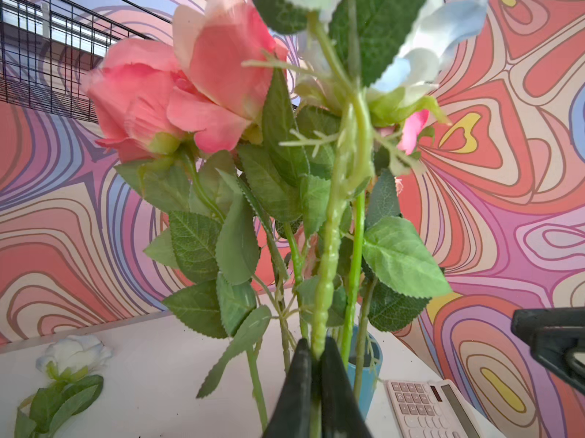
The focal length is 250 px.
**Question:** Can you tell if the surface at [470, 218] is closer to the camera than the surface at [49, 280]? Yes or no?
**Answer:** no

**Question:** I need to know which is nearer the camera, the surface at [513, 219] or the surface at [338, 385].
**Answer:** the surface at [338, 385]

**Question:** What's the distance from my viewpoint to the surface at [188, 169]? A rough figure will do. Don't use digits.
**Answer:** sixteen centimetres

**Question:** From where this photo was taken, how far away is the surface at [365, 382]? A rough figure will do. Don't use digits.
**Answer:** twenty-six centimetres

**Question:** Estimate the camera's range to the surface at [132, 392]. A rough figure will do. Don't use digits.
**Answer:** forty centimetres

